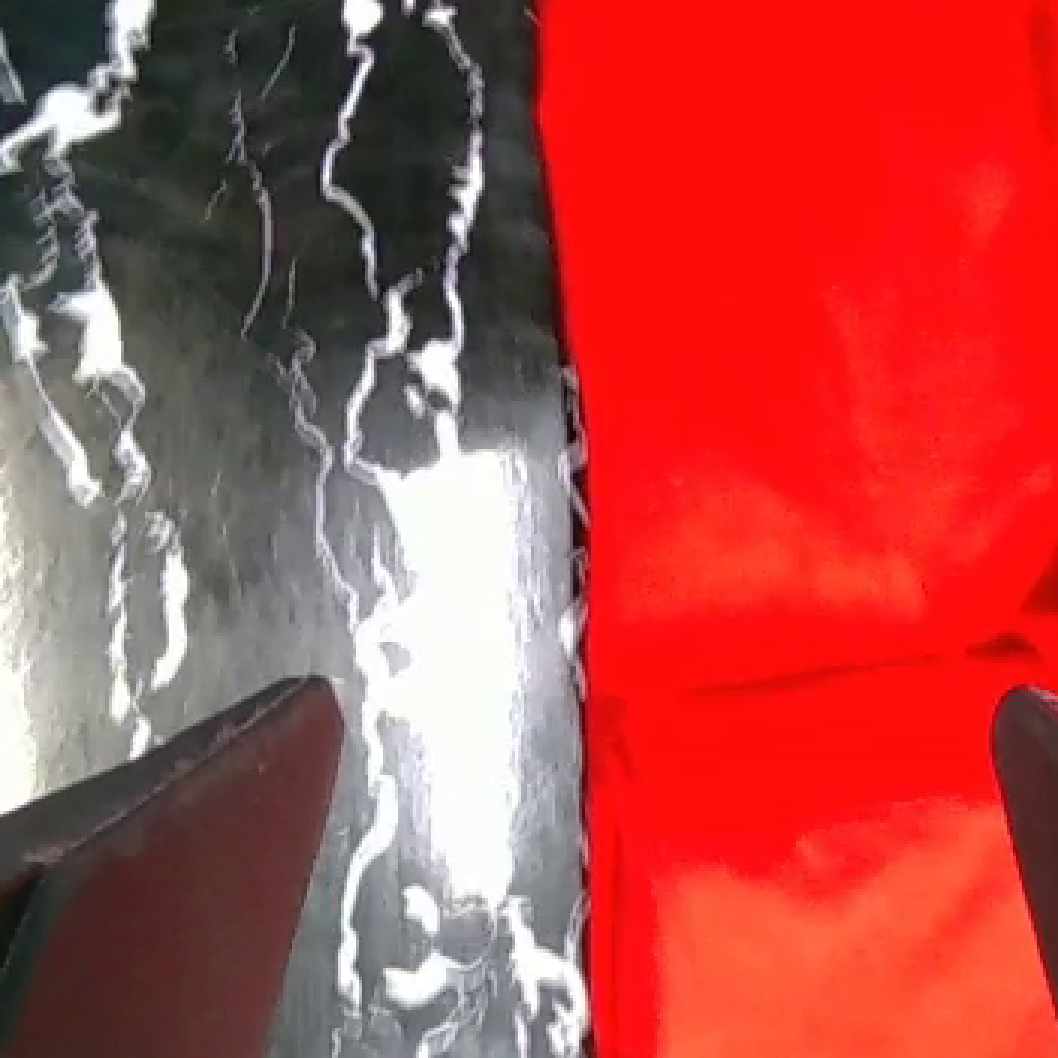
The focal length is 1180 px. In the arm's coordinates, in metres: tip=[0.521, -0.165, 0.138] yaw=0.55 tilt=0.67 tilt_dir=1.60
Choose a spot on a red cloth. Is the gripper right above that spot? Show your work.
Red cloth: at (1020, 176)
Going straight down, the gripper lands at: (468, 488)
Offset right in the picture ≈ 0.127 m
Offset up in the picture ≈ 0.068 m
Picture right, in the arm's axes = (cos(yaw), sin(yaw)) = (cos(0.55), sin(0.55)) = (0.853, 0.523)
Picture up, in the arm's axes = (-sin(yaw), cos(yaw)) = (-0.523, 0.853)
Move = offset right · picture right + offset up · picture up = 0.127 · (0.853, 0.523) + 0.068 · (-0.523, 0.853) = (0.073, 0.124) m
Target = tip + move = (0.521, -0.165) + (0.073, 0.124) = (0.594, -0.041) m
Distance to move = √(0.073² + 0.124²) = 0.144 m
Lined up (within 0.02 m)? 0.144 ≥ 0.02, so no
